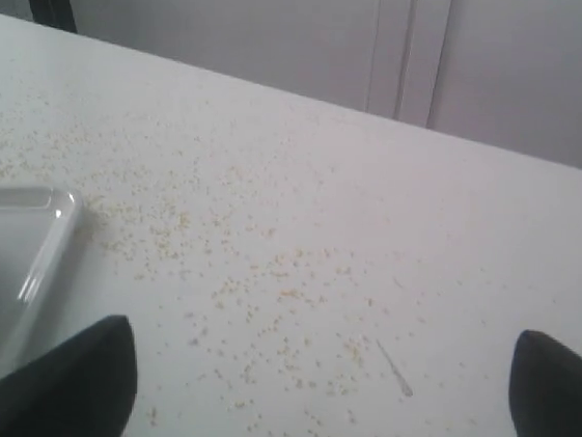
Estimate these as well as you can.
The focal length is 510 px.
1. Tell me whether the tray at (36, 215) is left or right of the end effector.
To line up with the tray at (36, 215), the gripper must shift left.
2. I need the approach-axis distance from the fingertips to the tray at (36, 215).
Ignoring sideways offset, the tray at (36, 215) is ahead of the fingertips along the tool axis by 241 millimeters.
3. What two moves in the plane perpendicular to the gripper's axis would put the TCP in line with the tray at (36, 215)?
To line the gripper up with the tray at (36, 215) in its own frame, it should move 201 millimeters left and 45 millimeters down.
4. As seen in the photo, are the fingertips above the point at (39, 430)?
Yes.
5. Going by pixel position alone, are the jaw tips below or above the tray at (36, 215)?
The jaw tips appear below the tray at (36, 215) in the frame.
